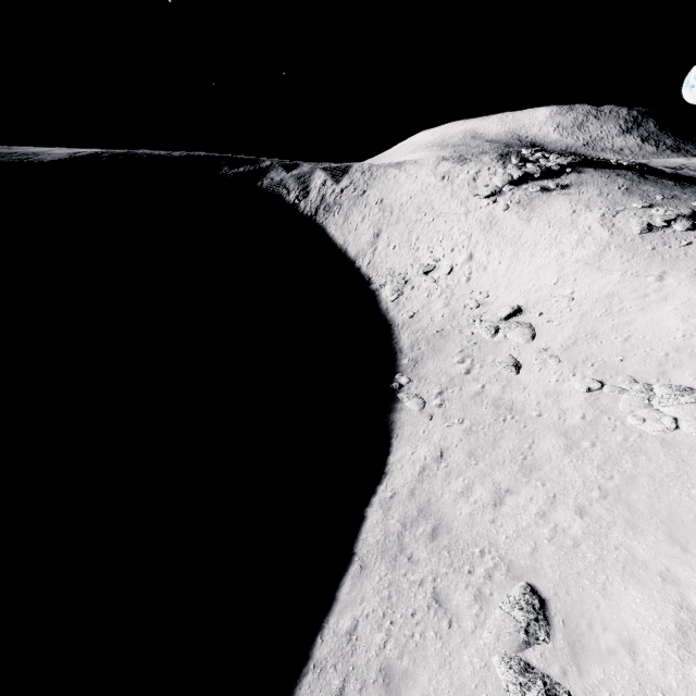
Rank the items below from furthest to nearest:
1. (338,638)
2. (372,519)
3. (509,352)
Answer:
(509,352), (372,519), (338,638)

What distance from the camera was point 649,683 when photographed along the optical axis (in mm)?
6652

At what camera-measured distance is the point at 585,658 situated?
7223mm

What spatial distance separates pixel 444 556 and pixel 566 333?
14.8m

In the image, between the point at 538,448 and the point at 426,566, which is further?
the point at 538,448

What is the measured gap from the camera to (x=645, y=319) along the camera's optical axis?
17938 millimetres

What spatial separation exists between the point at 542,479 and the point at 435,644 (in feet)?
21.7

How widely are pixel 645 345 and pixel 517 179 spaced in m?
22.2

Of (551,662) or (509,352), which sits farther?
(509,352)

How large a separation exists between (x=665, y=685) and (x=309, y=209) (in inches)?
1615

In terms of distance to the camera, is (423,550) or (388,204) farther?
(388,204)

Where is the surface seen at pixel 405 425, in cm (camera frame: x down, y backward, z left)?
(374, -1673, -275)

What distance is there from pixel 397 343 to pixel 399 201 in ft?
64.4

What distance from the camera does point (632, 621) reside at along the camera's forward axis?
7.62 meters

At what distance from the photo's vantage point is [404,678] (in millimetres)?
7480

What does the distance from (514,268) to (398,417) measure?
52.7 ft

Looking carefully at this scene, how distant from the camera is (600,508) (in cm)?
1038

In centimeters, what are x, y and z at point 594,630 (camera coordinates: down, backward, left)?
(621, -765, -542)

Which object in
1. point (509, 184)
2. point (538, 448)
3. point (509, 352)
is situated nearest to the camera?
point (538, 448)

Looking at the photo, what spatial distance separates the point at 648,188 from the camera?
28.2m

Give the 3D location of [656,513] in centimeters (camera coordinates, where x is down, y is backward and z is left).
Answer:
(463, -971, -860)

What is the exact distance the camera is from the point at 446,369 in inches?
790

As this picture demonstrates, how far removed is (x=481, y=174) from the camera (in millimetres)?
34812
